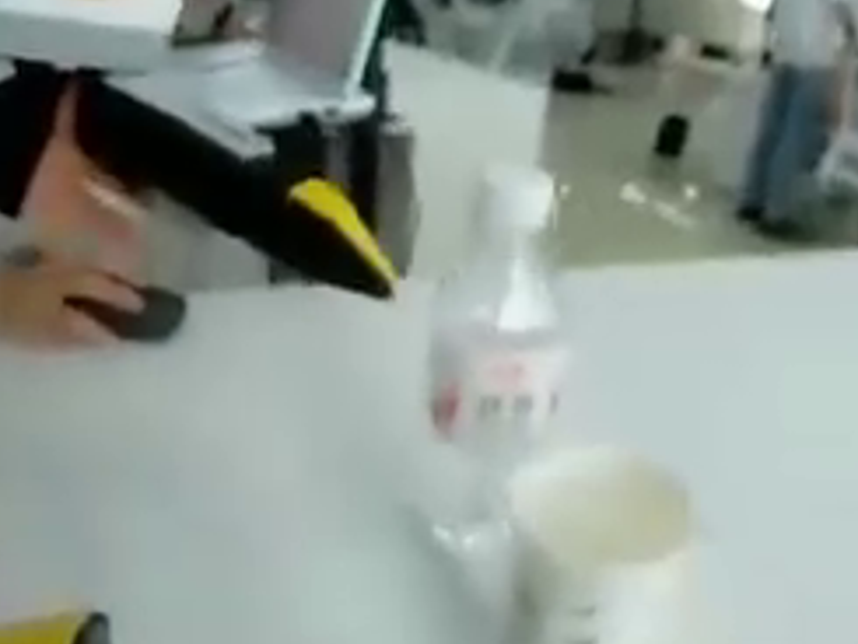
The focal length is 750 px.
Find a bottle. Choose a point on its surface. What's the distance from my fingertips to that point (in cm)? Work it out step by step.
Where the fingertips would meet: pixel (545, 603), depth ≈ 12.8 cm
Bottle: pixel (495, 316), depth ≈ 29.8 cm
Forward = object depth - fingertip depth = 29.8 - 12.8 = 17.0 cm
Right of the fingertips ≈ -0.7 cm
Down from the fingertips ≈ -4.9 cm
Distance = sqrt(forward^2 + right^2 + down^2) = sqrt(17.0^2 + (-0.7)^2 + (-4.9)^2) = 17.7 cm
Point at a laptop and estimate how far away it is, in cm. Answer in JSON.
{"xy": [309, 68], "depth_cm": 73.1}
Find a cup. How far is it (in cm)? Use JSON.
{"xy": [604, 523], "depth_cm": 25.6}
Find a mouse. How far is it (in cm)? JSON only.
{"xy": [155, 323], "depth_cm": 48.9}
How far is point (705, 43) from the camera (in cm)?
518.5
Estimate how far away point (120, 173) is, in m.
0.259
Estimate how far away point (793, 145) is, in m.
3.440
